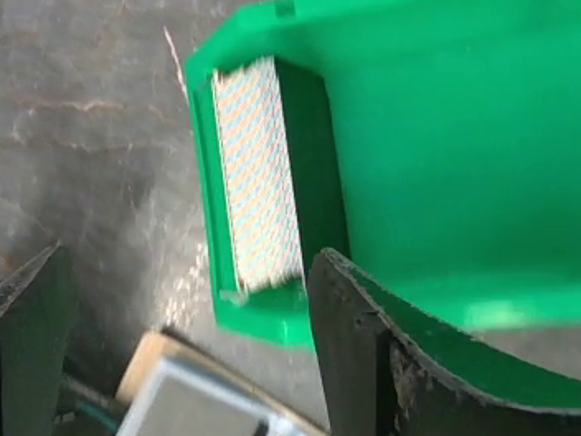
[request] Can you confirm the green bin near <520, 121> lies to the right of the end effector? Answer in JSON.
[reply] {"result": true}
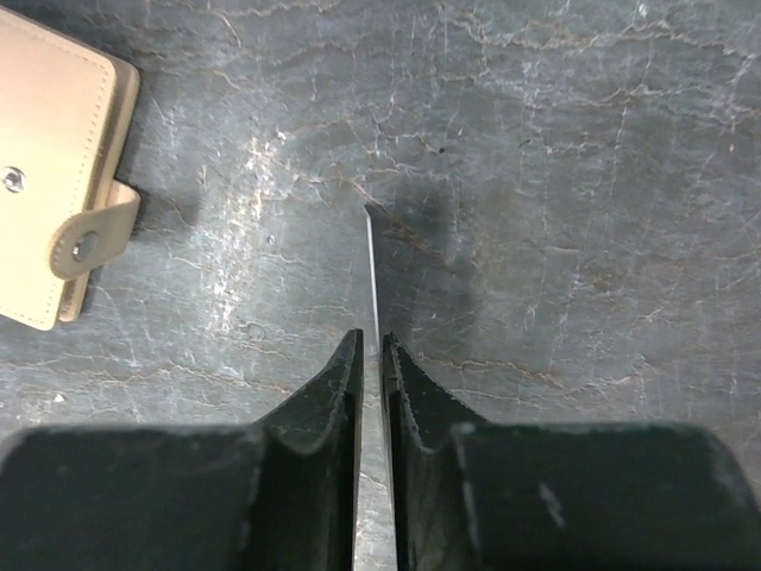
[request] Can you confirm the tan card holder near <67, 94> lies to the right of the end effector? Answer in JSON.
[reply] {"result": false}
